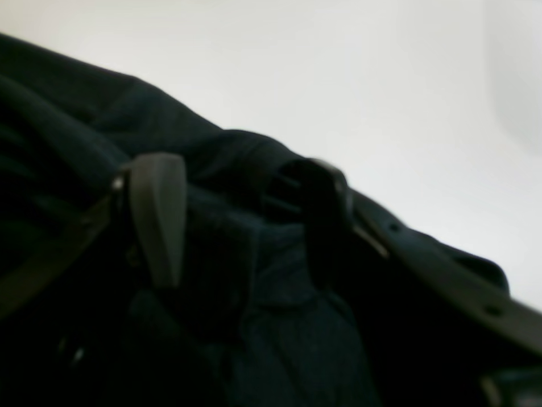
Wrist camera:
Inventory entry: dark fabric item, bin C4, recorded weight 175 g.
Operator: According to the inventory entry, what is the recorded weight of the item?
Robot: 175 g
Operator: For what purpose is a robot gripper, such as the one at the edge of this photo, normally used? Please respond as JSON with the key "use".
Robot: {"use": "grasping and holding objects"}
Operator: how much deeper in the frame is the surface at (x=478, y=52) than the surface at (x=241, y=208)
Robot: 10.2 cm
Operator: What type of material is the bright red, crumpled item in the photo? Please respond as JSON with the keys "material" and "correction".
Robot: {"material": "fabric", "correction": "The crumpled item is dark, nearly black, rather than bright red."}
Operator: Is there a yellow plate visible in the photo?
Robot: No, there is no yellow plate visible.
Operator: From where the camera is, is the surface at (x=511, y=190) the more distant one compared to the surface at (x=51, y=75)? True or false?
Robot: true
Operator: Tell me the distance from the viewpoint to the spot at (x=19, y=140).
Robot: 12.4 cm
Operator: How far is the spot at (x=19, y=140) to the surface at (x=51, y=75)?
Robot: 4.1 cm
